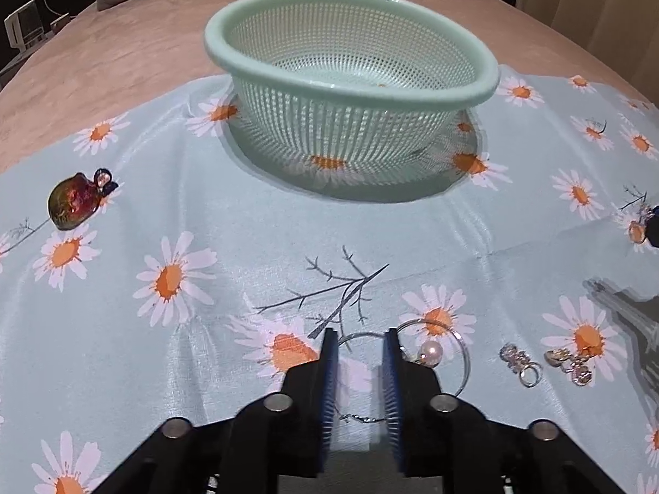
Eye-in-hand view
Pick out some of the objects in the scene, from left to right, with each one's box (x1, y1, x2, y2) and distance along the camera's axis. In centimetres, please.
pink pearl: [417, 339, 443, 368], 15.6 cm
silver earring: [499, 344, 541, 388], 15.7 cm
silver earring: [545, 349, 593, 387], 15.6 cm

